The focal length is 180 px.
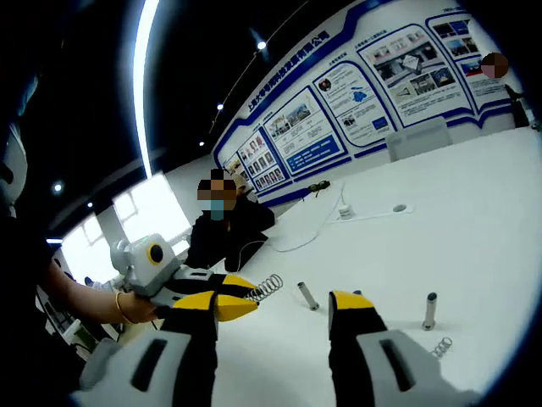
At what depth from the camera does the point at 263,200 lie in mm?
4091

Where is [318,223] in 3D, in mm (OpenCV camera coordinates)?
(155, 48, 617)

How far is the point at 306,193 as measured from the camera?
120.92 inches

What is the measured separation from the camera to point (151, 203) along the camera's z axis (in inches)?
150.11

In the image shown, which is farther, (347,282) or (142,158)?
(142,158)

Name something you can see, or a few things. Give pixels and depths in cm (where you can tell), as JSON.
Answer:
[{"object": "upright pin", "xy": [431, 311]}, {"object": "leaning pin", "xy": [306, 295], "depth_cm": 25.4}, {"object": "loose spring", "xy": [440, 346]}]

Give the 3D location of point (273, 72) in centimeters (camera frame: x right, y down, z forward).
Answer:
(-0.2, -210.7, 214.5)

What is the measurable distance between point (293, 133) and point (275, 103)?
579 mm

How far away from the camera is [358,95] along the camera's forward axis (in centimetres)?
158.4

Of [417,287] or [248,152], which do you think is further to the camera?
[248,152]

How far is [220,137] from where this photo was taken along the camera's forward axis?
403.4 cm

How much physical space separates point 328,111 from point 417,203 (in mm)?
2093

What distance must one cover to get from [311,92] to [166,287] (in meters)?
2.537

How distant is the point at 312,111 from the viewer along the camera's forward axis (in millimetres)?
2143

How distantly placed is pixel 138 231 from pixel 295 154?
4110mm

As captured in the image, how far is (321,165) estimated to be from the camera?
99.96 inches

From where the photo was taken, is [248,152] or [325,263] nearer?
[325,263]

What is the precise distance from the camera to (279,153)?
2.994m
